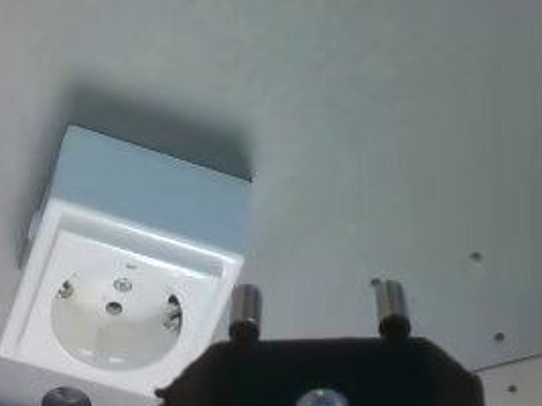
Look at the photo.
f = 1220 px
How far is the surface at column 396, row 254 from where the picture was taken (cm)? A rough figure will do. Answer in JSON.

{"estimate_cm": 42}

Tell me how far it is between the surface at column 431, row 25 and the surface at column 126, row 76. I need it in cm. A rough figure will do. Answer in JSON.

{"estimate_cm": 9}

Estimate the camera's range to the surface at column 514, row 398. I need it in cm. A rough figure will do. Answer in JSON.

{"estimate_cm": 45}

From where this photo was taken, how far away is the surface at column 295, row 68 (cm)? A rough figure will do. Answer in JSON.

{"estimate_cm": 38}

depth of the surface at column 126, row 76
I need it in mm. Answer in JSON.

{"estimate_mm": 387}

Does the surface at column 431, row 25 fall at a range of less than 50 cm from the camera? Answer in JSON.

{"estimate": true}

